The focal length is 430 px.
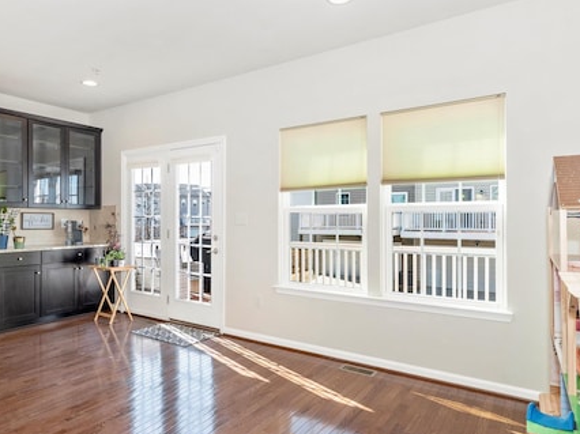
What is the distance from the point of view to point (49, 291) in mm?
5010

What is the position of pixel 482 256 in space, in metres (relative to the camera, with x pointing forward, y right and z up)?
(3.42, 1.48, -0.31)

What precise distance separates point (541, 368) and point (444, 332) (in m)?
0.66

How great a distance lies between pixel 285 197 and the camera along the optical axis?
4374mm

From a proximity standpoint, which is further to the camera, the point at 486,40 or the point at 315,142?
the point at 315,142

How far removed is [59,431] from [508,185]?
3.44m

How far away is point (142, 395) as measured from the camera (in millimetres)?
3004

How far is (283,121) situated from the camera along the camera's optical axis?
430cm

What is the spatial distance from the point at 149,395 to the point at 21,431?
843 millimetres

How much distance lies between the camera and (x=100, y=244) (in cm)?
582

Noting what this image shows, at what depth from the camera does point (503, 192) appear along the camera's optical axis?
332 centimetres

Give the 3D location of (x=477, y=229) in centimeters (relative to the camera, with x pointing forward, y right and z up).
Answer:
(344, 144, -10)

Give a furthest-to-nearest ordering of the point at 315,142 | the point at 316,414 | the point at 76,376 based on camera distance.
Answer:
1. the point at 315,142
2. the point at 76,376
3. the point at 316,414

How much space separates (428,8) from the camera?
3312 mm

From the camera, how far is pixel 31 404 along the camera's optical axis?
109 inches

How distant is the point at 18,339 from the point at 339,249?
3.55 meters

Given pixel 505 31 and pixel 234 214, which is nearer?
pixel 505 31

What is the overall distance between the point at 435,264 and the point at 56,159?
4797 mm

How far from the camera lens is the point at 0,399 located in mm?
2843

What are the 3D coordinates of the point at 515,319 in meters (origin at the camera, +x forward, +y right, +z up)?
(3.19, 1.62, -0.75)

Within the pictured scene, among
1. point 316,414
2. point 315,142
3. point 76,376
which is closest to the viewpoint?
point 316,414

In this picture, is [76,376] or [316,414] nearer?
[316,414]

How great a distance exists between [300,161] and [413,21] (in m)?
1.50
